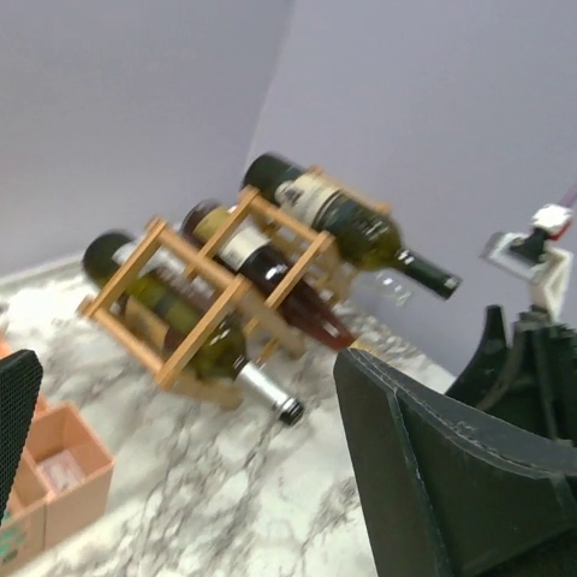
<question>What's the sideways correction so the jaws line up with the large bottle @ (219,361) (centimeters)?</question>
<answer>Right: 1.6 cm.</answer>
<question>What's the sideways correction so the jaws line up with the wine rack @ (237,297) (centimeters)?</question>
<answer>Right: 3.2 cm.</answer>
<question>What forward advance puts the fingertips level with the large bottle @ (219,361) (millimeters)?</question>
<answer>Around 197 mm.</answer>
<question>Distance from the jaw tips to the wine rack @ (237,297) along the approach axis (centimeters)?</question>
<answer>Around 22.2 cm.</answer>
